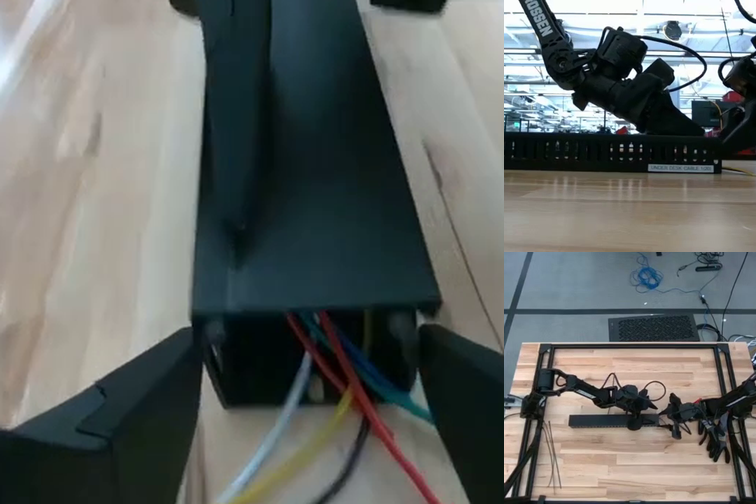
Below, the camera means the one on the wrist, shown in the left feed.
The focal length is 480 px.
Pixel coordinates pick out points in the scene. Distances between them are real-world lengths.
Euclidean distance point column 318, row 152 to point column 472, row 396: 0.069 m.
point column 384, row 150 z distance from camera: 0.121 m.
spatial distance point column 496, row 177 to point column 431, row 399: 0.098 m.
